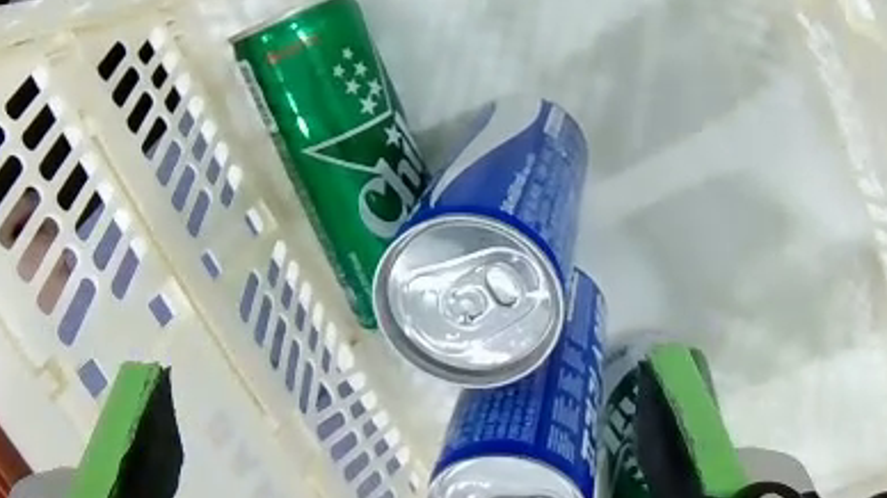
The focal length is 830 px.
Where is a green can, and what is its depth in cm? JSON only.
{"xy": [328, 156], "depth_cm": 30.2}
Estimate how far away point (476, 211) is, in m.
0.21
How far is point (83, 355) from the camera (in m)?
0.23
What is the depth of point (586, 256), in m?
0.35
